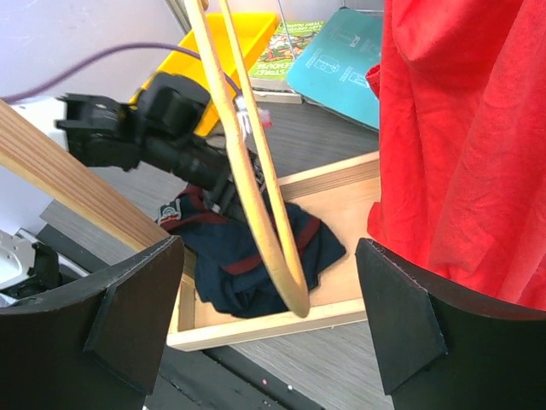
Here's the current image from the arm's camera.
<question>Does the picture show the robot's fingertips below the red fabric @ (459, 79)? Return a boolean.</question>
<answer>True.</answer>
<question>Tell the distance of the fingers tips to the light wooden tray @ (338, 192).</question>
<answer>42.9 cm from the fingertips.</answer>
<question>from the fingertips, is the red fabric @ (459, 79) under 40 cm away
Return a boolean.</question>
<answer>True</answer>
